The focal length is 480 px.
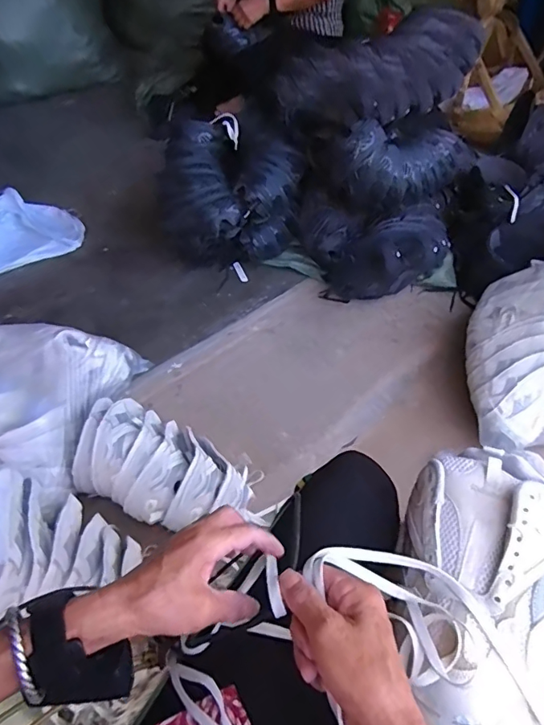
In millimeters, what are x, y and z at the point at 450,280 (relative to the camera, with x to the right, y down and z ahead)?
(436, -202, 1183)

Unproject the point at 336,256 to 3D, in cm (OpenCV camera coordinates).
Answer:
(15.2, -25.2, 113.5)

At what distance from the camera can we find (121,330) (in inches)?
46.32

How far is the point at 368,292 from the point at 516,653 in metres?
0.855

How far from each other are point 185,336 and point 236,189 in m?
0.364

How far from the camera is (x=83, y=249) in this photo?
1431mm

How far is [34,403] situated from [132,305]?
418 mm

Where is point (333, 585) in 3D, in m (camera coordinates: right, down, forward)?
(0.040, 0.148, 0.320)

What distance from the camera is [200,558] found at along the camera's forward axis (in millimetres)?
331

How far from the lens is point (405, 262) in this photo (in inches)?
42.11

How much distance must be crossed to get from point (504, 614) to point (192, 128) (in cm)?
121.5

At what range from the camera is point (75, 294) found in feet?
4.130

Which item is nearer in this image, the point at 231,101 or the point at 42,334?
the point at 42,334

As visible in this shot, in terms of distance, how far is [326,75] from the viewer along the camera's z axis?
101.7 centimetres

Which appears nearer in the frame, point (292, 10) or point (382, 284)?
point (382, 284)

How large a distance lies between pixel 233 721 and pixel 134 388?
29.81 inches

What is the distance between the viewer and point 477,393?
885 millimetres

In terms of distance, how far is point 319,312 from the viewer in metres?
1.160

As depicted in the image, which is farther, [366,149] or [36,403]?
[366,149]

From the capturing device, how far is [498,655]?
333mm

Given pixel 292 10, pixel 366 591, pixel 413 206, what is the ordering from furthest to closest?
pixel 292 10 > pixel 413 206 > pixel 366 591

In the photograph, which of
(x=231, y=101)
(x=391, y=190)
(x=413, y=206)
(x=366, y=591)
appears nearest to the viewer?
(x=366, y=591)

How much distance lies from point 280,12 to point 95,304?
118.5 centimetres
